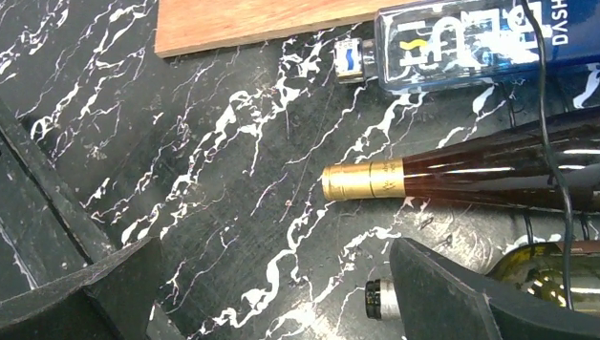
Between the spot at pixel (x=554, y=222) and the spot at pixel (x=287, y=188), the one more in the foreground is the spot at pixel (x=554, y=222).
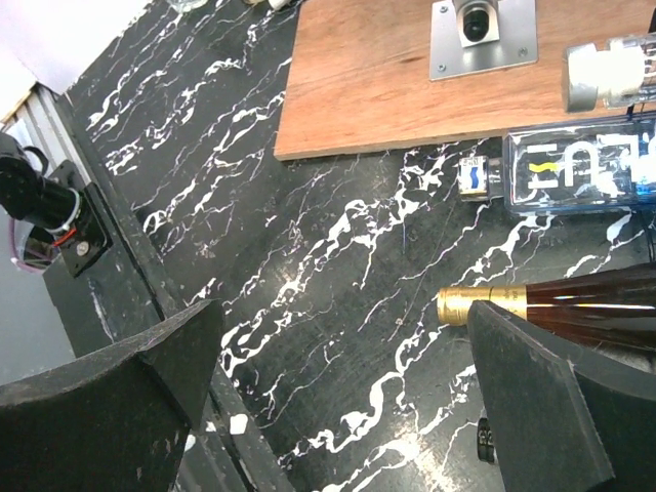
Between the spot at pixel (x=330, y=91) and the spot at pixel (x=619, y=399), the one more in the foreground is the spot at pixel (x=619, y=399).
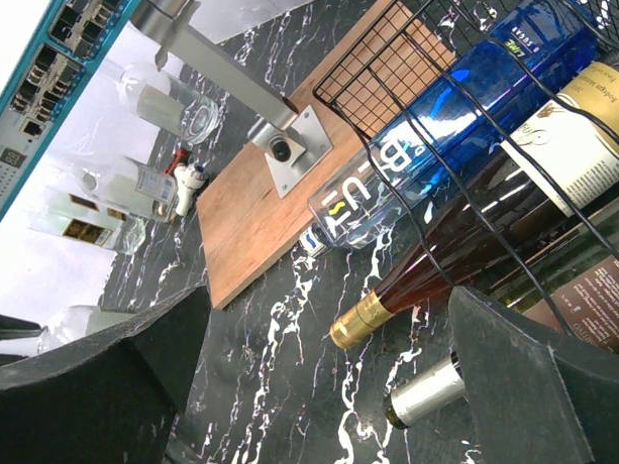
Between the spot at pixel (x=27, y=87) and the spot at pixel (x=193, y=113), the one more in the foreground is the spot at pixel (x=27, y=87).
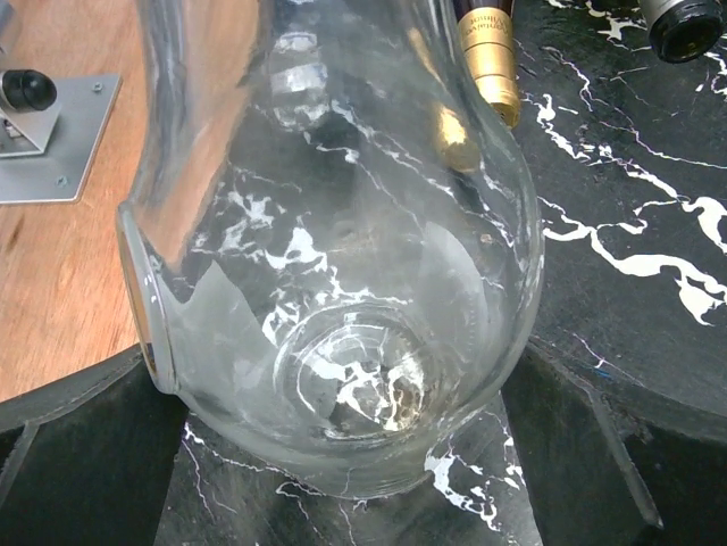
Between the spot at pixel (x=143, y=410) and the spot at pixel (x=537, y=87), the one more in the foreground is the spot at pixel (x=143, y=410).
